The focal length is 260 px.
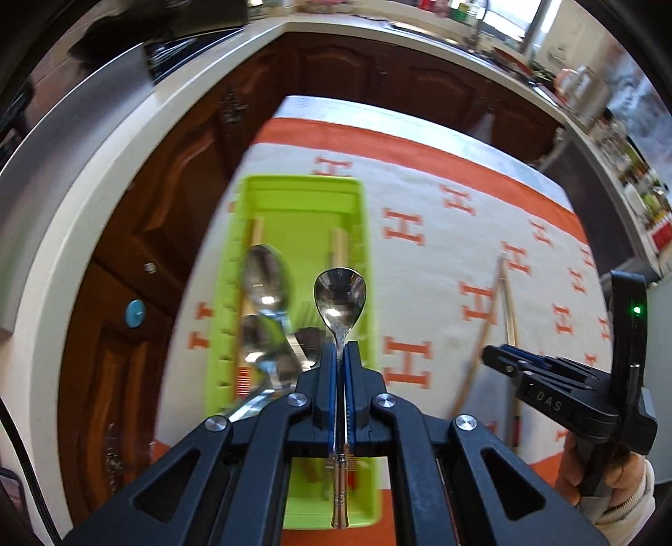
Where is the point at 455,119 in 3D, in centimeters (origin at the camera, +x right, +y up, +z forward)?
(44.8, 60.7, 73.3)

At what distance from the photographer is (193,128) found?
0.315 meters

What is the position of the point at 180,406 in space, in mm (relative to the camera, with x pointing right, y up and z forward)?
(-135, -107, 179)

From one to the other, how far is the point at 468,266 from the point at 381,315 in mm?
127

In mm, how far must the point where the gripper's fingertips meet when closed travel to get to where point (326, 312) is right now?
21

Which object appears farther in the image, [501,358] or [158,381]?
[158,381]

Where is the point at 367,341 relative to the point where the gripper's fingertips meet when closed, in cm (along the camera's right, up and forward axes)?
(2.4, -0.6, 5.3)

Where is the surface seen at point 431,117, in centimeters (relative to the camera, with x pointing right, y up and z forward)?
(35.5, 60.7, 74.8)

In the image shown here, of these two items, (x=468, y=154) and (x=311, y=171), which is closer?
(x=311, y=171)

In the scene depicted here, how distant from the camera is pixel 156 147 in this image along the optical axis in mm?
235

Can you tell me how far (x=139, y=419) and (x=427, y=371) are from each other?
39.3 cm

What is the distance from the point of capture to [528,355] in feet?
0.588

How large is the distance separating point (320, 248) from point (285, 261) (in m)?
0.038

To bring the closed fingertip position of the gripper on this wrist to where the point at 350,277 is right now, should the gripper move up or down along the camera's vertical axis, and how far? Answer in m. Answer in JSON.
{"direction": "up", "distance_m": 0.039}

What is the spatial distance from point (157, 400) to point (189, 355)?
0.233 metres

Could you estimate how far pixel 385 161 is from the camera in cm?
32.4

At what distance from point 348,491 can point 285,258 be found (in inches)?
8.71

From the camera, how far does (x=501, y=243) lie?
0.968ft

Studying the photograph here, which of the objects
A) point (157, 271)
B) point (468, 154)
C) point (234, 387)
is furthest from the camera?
point (468, 154)

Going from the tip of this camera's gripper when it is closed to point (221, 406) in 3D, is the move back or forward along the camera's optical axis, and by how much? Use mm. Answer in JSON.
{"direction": "forward", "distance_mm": 32}

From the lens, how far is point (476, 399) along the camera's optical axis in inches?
8.33

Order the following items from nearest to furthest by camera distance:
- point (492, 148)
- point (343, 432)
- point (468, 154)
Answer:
point (343, 432) → point (468, 154) → point (492, 148)

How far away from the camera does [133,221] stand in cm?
24.0

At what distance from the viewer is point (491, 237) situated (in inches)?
11.63

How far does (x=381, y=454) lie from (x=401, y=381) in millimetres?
156

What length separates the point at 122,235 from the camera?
0.224 metres

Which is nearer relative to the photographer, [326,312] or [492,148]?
[326,312]
